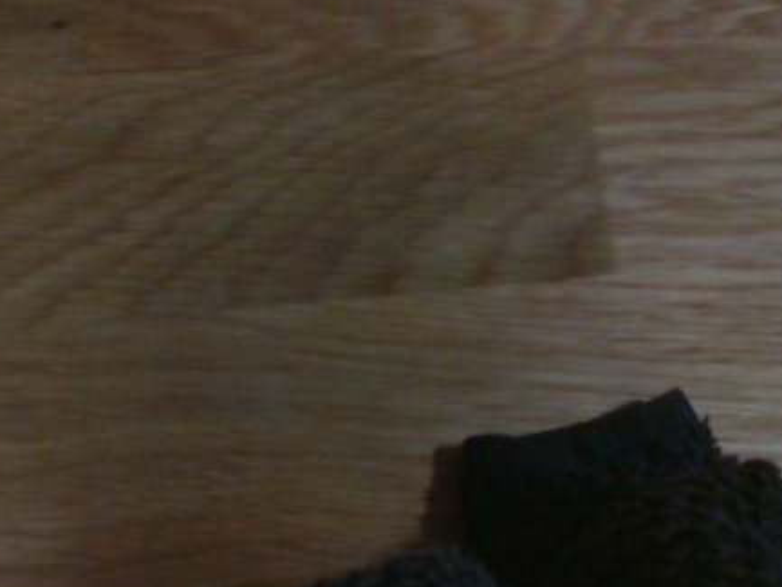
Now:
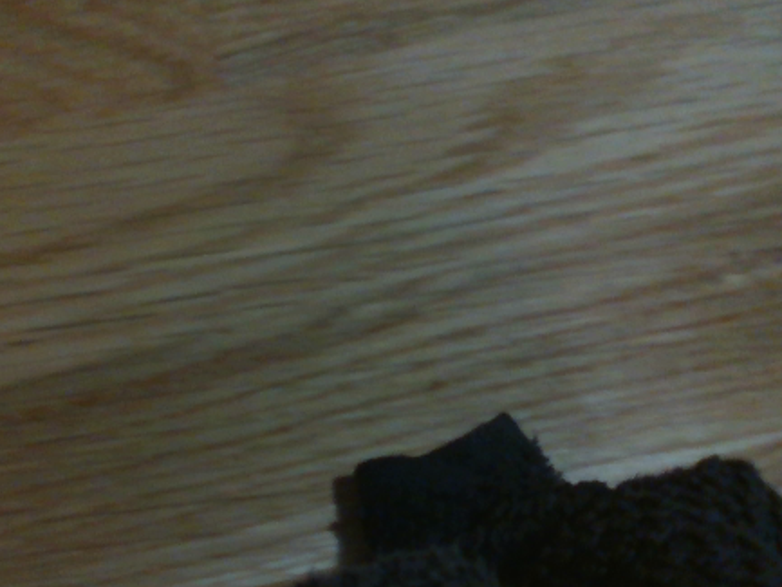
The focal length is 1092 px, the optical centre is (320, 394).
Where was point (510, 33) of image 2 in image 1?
out of view
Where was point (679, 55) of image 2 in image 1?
out of view
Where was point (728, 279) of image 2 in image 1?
out of view
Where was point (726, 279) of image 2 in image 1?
out of view
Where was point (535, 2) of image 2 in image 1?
out of view
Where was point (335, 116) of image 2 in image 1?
out of view
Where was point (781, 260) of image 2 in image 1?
out of view
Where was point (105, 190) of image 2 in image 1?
out of view
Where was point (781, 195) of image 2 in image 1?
out of view
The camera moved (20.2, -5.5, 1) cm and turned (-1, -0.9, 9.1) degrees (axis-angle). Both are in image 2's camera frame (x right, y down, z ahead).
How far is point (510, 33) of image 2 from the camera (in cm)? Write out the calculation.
Match in image 1: out of view, so can't triangulate
Depth by eye: about 23.7 cm
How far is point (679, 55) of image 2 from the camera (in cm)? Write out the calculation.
Match in image 1: out of view, so can't triangulate
Depth by eye: about 23.7 cm
